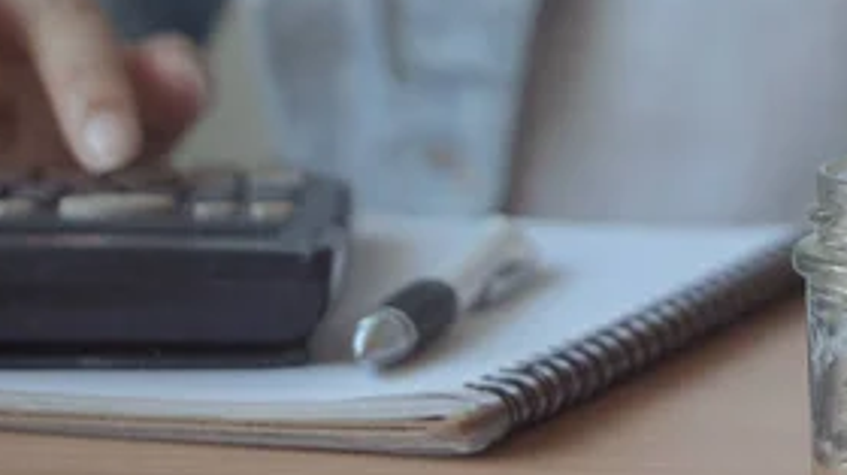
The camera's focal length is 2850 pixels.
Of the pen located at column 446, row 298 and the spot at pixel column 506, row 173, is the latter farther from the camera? yes
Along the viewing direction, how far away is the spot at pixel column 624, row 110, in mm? ~994 mm
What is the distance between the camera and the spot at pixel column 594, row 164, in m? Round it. ~1.00 m
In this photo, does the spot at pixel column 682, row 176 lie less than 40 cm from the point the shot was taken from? no
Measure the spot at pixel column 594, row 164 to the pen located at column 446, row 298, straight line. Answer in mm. ~392 mm
